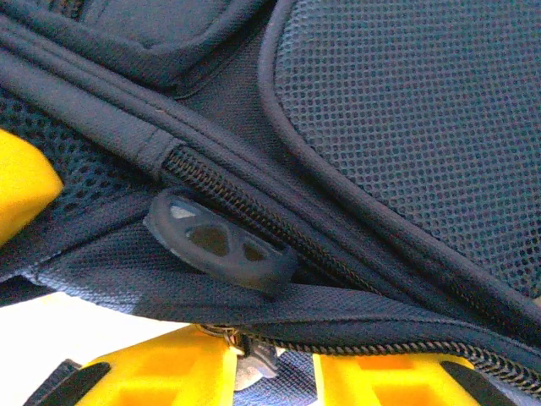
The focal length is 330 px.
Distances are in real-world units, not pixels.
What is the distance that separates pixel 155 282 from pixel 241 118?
51mm

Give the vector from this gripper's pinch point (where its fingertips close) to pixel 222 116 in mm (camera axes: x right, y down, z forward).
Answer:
(-16, -61, 5)

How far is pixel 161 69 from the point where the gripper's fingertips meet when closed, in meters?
0.083

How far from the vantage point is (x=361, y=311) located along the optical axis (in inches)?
2.74

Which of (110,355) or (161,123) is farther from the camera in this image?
(161,123)

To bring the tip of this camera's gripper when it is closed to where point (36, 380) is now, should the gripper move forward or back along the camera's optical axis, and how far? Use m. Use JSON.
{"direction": "forward", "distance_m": 0.060}

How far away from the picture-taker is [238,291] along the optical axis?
74 millimetres

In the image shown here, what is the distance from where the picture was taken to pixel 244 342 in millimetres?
76

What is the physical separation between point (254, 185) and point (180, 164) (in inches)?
0.79

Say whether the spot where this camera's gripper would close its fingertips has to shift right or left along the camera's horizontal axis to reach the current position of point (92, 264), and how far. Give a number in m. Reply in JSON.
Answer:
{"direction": "left", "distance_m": 0.042}

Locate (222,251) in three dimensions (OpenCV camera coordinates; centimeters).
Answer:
(-1.1, 1.0, 7.0)

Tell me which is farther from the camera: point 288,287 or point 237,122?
point 237,122

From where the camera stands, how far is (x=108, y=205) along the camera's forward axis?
0.273 ft

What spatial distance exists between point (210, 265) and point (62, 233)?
0.041m

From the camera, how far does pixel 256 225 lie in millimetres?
84

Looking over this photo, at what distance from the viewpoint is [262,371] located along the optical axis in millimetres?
86

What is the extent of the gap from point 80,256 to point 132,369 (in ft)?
0.094

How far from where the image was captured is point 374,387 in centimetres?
5.8

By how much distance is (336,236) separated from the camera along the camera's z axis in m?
0.083

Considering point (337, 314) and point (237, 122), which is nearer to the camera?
point (337, 314)

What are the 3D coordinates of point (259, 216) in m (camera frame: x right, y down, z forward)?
(-0.003, 0.003, 0.083)

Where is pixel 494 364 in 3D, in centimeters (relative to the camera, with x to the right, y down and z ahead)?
(4.7, 3.4, 6.8)

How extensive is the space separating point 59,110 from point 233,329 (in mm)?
70

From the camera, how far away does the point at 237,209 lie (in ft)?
0.274

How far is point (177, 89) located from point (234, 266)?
2.48 inches
